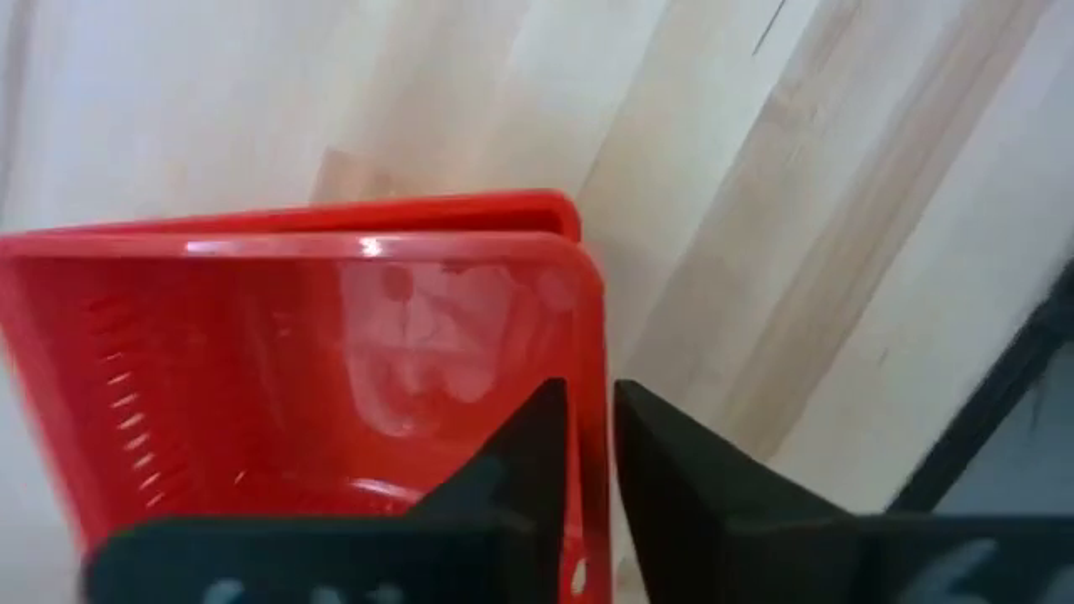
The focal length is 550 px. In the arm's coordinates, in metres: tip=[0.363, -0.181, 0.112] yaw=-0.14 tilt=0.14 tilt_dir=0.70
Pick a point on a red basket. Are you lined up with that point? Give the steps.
Red basket: at (271, 374)
Going straight down, the gripper lands at: (591, 401)
Gap right in the picture ≈ -0.110 m
Gap up in the picture ≈ -0.035 m, ignoring height (the point only appears above the landing spot because of the viewpoint)
Picture right, in the arm's axes = (cos(yaw), sin(yaw)) = (cos(-0.14), sin(-0.14)) = (0.990, -0.140)
Picture up, in the arm's axes = (-sin(yaw), cos(yaw)) = (0.140, 0.990)
Move = gap right × picture right + gap up × picture up = -0.110 × (0.990, -0.140) + (-0.035) × (0.140, 0.990) = (-0.114, -0.019) m
Target = tip + move = (0.363, -0.181) + (-0.114, -0.019) = (0.249, -0.200) m
Length of the move = √((-0.114)² + (-0.019)²) = 0.116 m
Lined up (within 0.02 m)? 0.116 ≥ 0.02, so no
